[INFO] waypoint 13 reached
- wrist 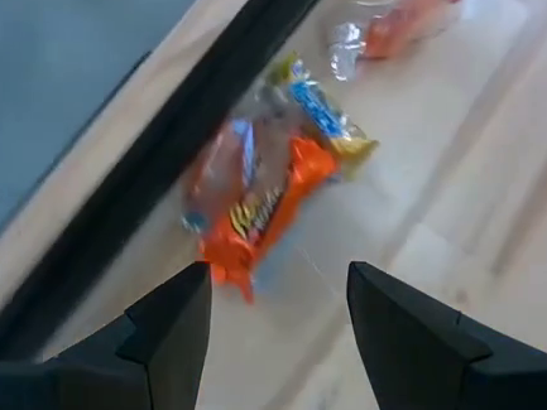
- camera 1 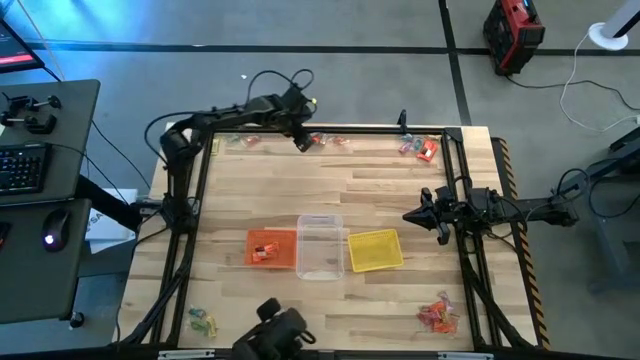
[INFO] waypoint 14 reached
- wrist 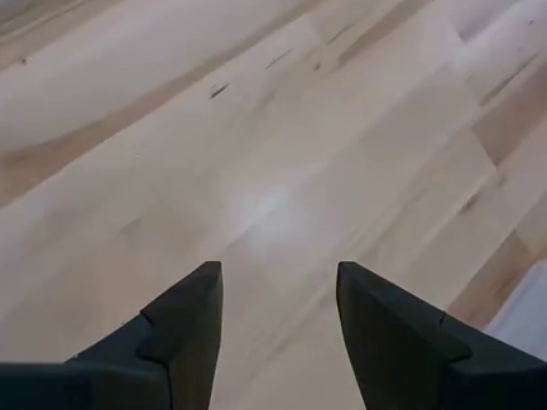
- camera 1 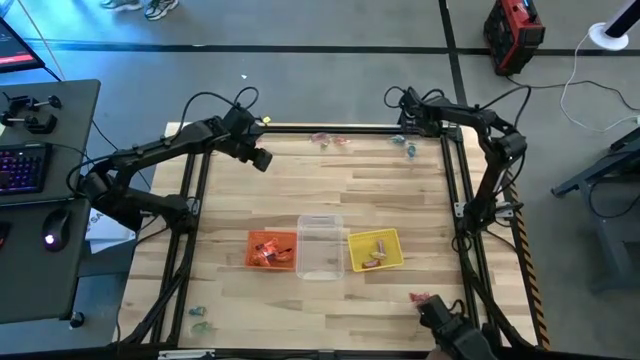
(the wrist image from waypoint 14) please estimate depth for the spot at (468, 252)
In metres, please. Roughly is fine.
0.31 meters
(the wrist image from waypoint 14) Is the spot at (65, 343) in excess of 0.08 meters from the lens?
yes
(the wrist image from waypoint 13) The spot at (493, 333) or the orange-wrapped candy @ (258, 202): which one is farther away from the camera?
the orange-wrapped candy @ (258, 202)
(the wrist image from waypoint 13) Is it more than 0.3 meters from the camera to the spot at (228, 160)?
no
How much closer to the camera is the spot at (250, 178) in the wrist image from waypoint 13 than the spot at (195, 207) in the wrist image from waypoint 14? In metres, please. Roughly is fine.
0.07 meters
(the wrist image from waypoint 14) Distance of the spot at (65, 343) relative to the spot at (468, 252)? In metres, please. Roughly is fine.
0.27 meters
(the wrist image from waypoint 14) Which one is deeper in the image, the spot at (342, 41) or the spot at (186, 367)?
the spot at (342, 41)
